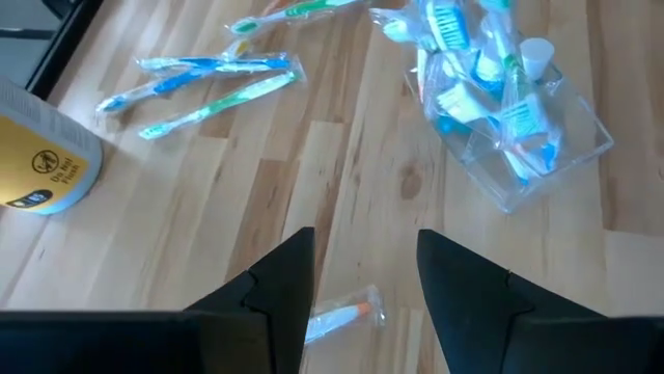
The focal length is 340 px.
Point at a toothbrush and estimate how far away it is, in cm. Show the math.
Position in the image: (256, 89)
Opposite edges: (143, 137), (298, 72)
Span in the image = √((298 − 143)² + (137 − 72)²) = 168 px
Actual span ≈ 18.5 cm
Depth = focal length × actual span ÷ span in the image = 340 × 18.5 ÷ 168 = 37.4 cm
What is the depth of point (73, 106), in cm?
42.1
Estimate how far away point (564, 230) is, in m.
0.274
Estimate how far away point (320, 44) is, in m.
0.392
